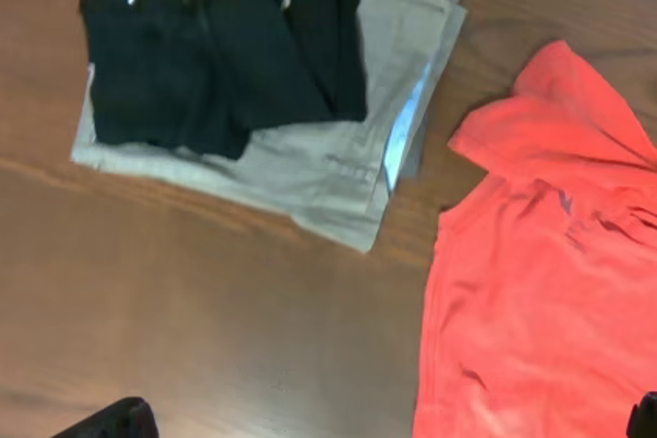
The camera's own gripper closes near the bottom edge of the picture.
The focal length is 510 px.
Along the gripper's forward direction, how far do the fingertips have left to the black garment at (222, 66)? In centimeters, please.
In the gripper's forward direction, the gap from the tips to the black garment at (222, 66) measures 34 cm.

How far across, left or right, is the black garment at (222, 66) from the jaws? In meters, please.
The left/right gap between the gripper fingers and the black garment at (222, 66) measures 0.13 m left.

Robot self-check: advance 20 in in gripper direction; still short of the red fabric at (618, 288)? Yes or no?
no

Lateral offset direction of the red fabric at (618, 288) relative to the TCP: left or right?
With respect to the fingers, the red fabric at (618, 288) is located on the right.

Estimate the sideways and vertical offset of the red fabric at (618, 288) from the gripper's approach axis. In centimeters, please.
In the gripper's own frame, pointing the fingers straight at the red fabric at (618, 288) calls for a shift of 22 cm right and 18 cm down.

